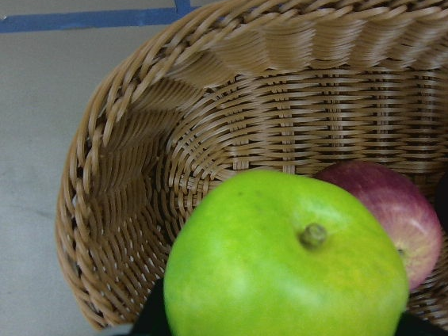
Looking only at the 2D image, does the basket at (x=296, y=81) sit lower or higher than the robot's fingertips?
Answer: higher
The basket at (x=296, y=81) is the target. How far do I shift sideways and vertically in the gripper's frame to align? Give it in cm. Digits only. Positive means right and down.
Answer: (+1.5, -9.5)
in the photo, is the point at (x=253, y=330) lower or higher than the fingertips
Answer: lower
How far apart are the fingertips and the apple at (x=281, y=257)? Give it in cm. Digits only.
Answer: 6.5
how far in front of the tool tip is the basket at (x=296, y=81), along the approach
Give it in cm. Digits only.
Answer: 9.4
